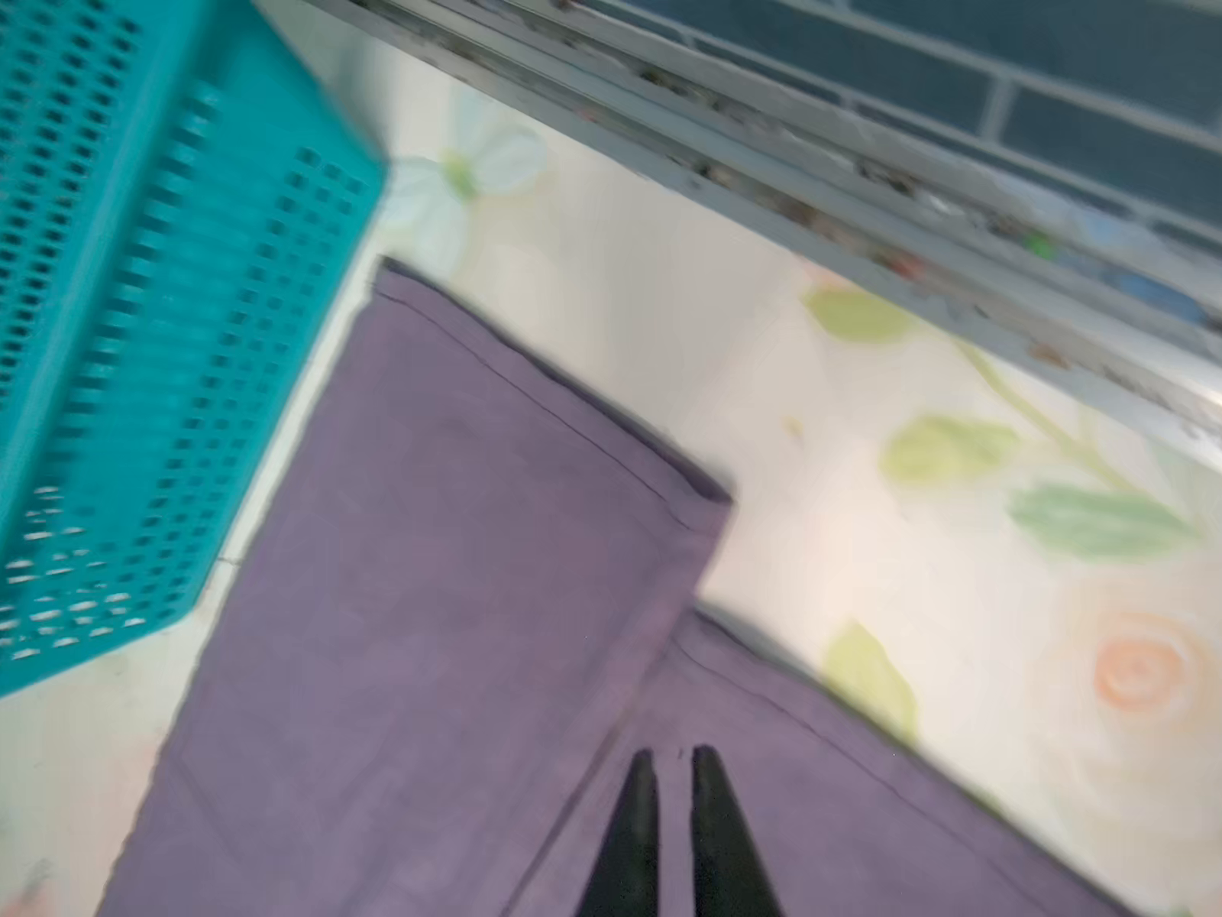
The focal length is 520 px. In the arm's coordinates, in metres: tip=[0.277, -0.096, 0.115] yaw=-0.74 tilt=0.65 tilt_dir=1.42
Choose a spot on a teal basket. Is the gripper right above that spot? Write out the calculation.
Teal basket: at (155, 186)
Going straight down, the gripper lands at: (771, 631)
Error right in the picture ≈ -0.214 m
Error up in the picture ≈ 0.159 m
Picture right, in the arm's axes = (cos(yaw), sin(yaw)) = (cos(-0.74), sin(-0.74)) = (0.738, -0.674)
Picture up, in the arm's axes = (-sin(yaw), cos(yaw)) = (0.674, 0.738)
Move = error right * picture right + error up * picture up = -0.214 * (0.738, -0.674) + 0.159 * (0.674, 0.738) = (-0.051, 0.262) m
New position = tip + move = (0.277, -0.096) + (-0.051, 0.262) = (0.226, 0.166) m
Length of the move = sqrt((-0.051)^2 + 0.262^2) = 0.267 m
Lined up (within 0.02 m)? 0.267 >= 0.02, so no
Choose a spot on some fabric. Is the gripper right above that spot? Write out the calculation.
Fabric: at (440, 676)
Going straight down, the gripper lands at: (771, 631)
Error right in the picture ≈ -0.159 m
Error up in the picture ≈ -0.032 m
Picture right, in the arm's axes = (cos(yaw), sin(yaw)) = (cos(-0.74), sin(-0.74)) = (0.738, -0.674)
Picture up, in the arm's axes = (-sin(yaw), cos(yaw)) = (0.674, 0.738)
Move = error right * picture right + error up * picture up = -0.159 * (0.738, -0.674) + (-0.032) * (0.674, 0.738) = (-0.139, 0.084) m
New position = tip + move = (0.277, -0.096) + (-0.139, 0.084) = (0.138, -0.012) m
Length of the move = sqrt((-0.139)^2 + 0.084^2) = 0.162 m
Lined up (within 0.02 m)? 0.162 >= 0.02, so no
